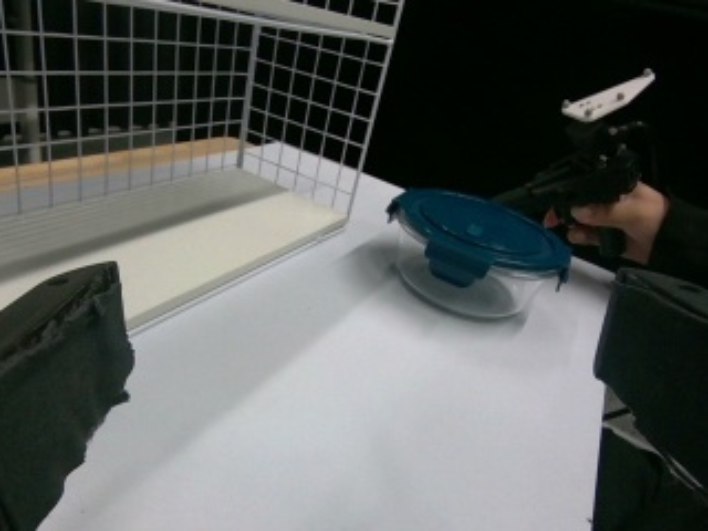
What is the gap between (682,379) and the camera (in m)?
0.08

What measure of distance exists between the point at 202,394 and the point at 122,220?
0.20m

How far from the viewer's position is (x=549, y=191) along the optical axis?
478 millimetres

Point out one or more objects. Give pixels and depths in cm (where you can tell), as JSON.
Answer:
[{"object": "dark teal clip lid", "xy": [476, 228], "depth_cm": 43.9}, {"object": "white wire basket shelf", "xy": [122, 100]}]

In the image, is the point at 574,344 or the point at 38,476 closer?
the point at 38,476

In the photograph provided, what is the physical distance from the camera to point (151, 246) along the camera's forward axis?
0.36 m

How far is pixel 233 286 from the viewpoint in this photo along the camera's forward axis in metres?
0.37

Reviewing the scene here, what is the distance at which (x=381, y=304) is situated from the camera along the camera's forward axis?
40.0cm

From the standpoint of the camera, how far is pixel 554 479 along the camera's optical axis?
0.28m

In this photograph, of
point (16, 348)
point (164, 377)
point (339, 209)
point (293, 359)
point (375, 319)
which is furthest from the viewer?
point (339, 209)

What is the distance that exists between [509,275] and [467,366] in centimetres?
8.7

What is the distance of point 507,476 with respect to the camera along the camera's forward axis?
0.27 metres

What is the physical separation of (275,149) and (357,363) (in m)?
0.46

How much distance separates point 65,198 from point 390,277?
29.2 cm

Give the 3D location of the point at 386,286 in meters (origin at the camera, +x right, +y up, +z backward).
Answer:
(0.027, -0.019, -0.427)

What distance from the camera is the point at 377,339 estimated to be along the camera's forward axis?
1.163 feet

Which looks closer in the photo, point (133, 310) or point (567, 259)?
point (133, 310)

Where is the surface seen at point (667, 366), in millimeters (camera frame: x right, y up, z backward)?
(49, -16, -79)
